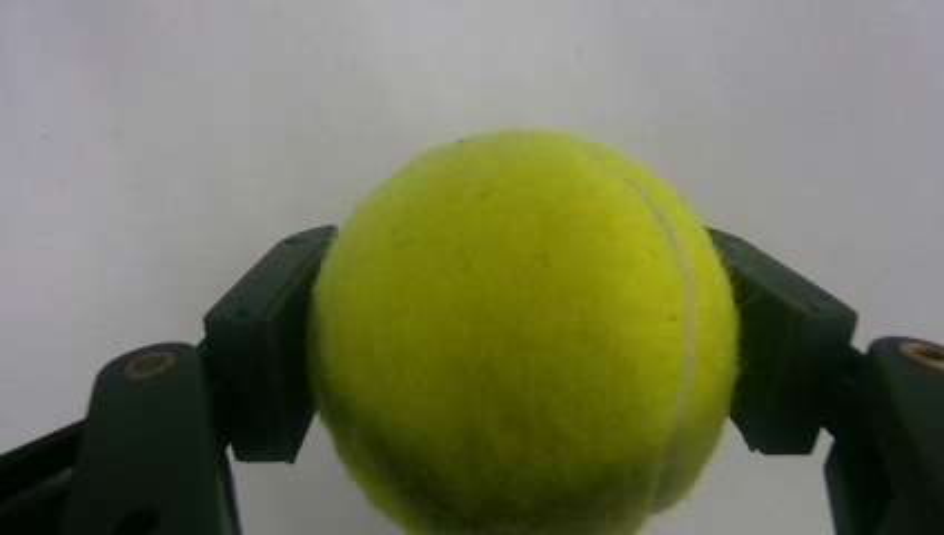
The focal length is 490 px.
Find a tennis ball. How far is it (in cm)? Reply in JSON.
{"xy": [522, 339], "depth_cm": 6.1}
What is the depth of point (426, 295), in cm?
6.5
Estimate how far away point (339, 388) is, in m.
0.070
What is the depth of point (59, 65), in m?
0.167
